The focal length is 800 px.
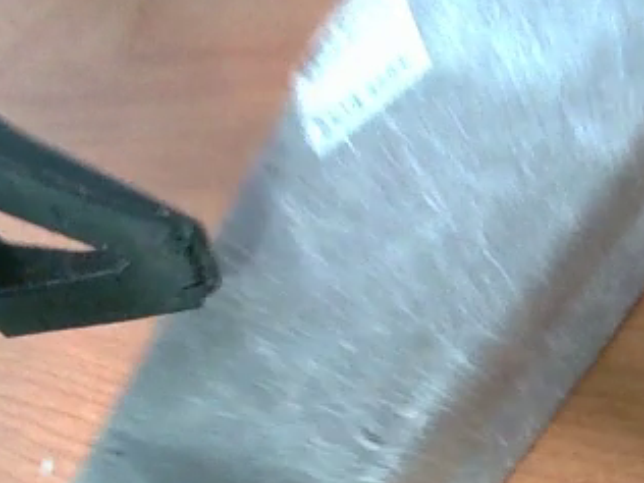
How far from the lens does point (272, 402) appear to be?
13.1 centimetres

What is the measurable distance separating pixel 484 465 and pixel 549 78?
61 millimetres

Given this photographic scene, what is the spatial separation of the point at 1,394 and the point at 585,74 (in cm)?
24.0

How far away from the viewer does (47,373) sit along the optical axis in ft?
0.857

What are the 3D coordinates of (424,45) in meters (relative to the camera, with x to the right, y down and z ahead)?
(0.016, -0.030, 0.124)

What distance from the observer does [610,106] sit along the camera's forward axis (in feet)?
0.327

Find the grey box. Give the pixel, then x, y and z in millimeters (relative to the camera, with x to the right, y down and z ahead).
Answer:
[479, 292], at (22, 7, 107)

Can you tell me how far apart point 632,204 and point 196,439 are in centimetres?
8.4

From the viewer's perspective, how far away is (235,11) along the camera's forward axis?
0.755ft

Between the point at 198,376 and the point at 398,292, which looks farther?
the point at 198,376

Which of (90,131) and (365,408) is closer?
(365,408)

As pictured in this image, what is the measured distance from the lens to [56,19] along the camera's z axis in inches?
12.40

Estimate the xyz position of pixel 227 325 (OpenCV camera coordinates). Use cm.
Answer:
(-1.6, 1.5, 14.3)

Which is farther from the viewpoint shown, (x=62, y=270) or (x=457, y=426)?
(x=62, y=270)

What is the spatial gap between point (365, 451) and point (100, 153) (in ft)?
0.589

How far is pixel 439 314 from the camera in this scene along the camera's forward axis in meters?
0.111

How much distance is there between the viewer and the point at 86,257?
14.6 cm

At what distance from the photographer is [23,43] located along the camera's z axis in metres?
0.332
